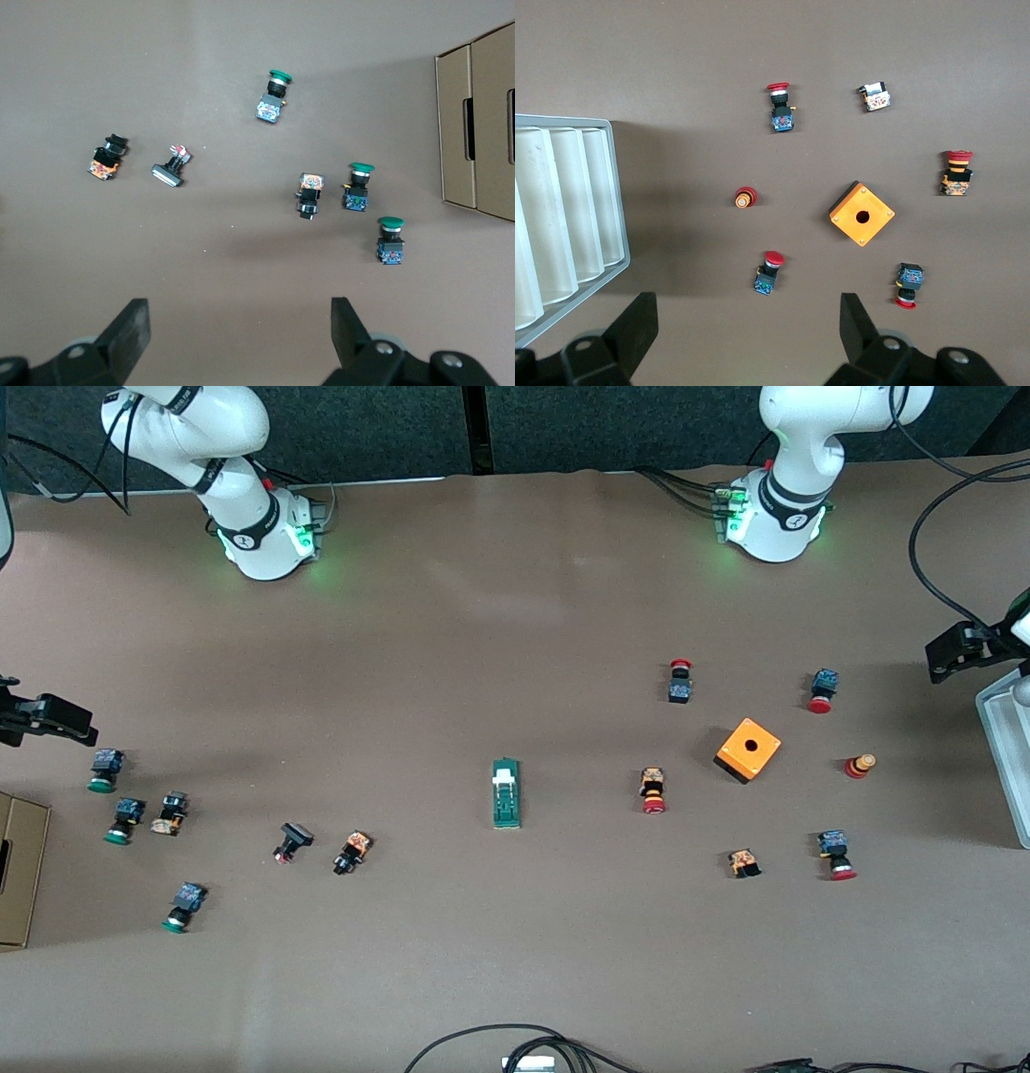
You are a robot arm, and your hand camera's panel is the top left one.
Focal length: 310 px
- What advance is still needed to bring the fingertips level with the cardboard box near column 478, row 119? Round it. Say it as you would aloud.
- eleven inches
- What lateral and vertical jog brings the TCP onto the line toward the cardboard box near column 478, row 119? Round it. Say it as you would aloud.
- twelve inches to the right, then five inches up
